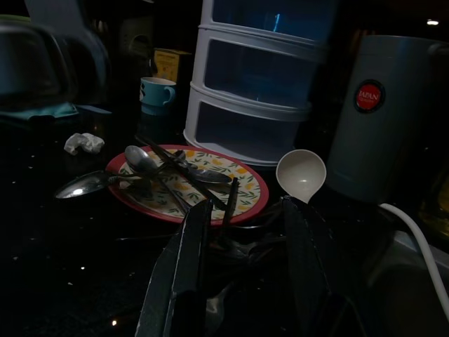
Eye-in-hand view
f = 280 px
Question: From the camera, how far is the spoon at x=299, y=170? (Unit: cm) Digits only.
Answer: 42.2

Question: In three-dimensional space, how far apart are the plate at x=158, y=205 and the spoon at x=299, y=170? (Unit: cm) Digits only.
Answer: 21.7

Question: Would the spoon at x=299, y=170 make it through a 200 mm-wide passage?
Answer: yes

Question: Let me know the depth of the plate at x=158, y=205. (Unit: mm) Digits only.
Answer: 318

